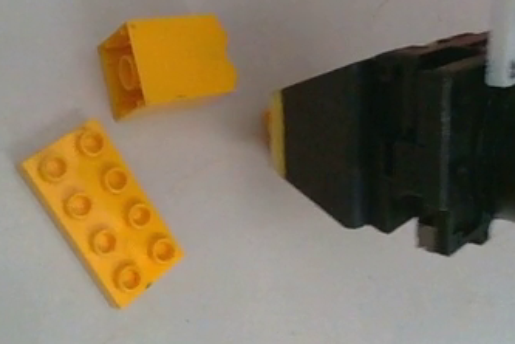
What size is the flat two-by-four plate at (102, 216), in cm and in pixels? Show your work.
Real size ≈ 6.3 cm
Edge pixels: (54, 141), (152, 282)
Apparent size = √((152 − 54)² + (282 − 141)²) = 172 px
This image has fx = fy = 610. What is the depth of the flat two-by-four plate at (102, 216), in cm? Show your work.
Distance from the camera = focal length × real size / apparent size = 610 × 6.3 / 172 = 22.3 cm
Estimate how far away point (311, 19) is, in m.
0.311
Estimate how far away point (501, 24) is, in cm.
18.5
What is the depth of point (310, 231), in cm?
28.2
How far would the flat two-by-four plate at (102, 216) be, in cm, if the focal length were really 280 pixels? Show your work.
Distance from the camera = focal length × real size / apparent size = 280 × 6.3 / 172 = 10.3 cm
